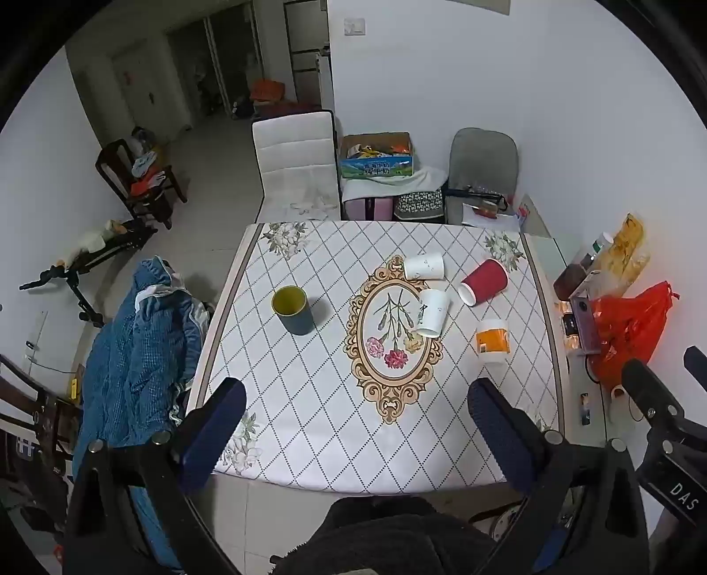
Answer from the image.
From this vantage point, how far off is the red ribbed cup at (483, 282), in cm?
~57.0 centimeters
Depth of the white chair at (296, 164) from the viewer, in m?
~1.202 meters
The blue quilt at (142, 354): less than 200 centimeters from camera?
yes
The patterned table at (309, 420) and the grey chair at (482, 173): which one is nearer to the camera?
the patterned table
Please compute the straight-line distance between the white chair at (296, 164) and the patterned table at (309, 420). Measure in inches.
~46.1 inches
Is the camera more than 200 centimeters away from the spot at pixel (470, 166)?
no
